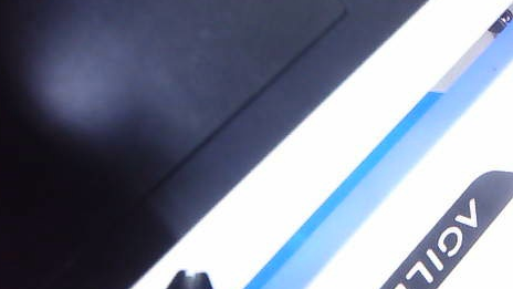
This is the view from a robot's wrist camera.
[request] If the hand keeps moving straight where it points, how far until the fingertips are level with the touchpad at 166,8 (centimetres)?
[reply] 1.5 cm in the pointing direction.
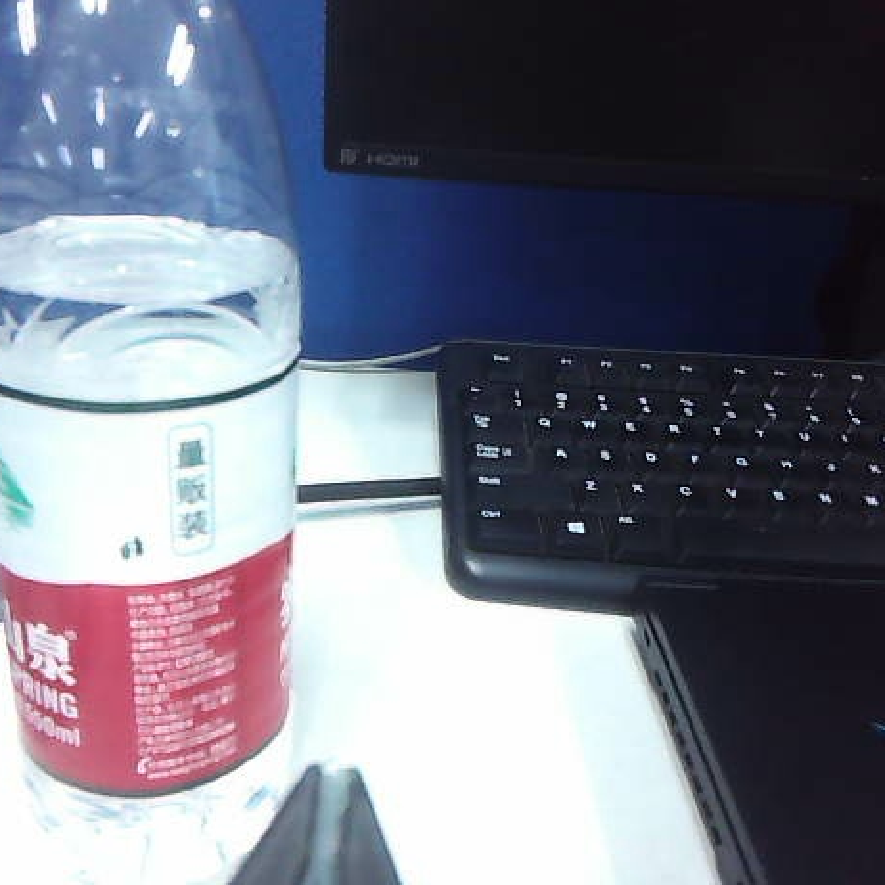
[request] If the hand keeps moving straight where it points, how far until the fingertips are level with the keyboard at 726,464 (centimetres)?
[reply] 24.5 cm in the pointing direction.
